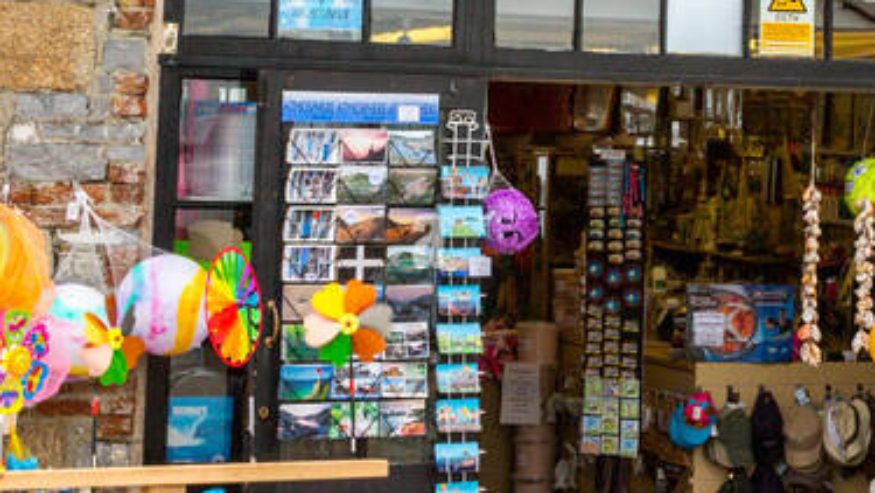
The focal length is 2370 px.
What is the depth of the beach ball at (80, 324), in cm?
682.8
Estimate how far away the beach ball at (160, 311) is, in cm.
721.1
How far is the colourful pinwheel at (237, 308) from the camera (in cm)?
764.8
